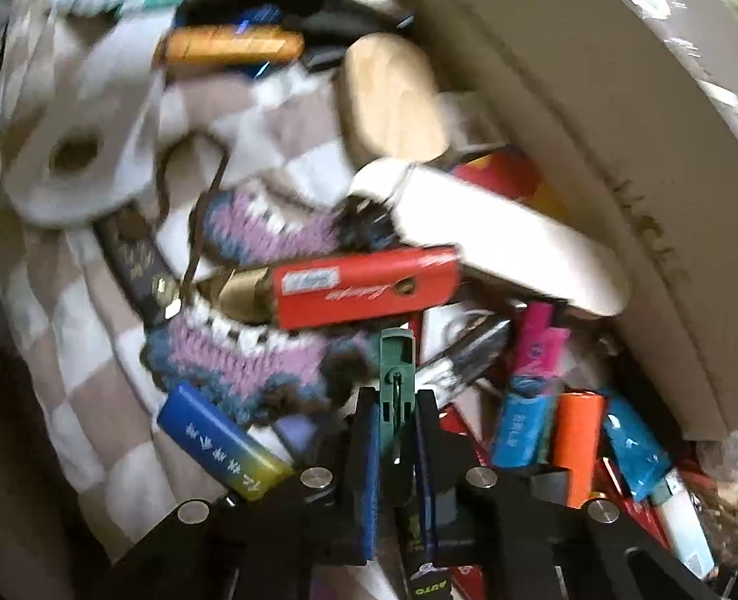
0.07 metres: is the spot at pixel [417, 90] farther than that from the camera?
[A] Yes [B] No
A
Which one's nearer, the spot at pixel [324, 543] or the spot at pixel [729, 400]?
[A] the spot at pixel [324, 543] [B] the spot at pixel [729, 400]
A
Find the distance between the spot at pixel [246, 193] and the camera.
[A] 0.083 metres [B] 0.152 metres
B
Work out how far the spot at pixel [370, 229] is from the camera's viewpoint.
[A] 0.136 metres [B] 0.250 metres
A
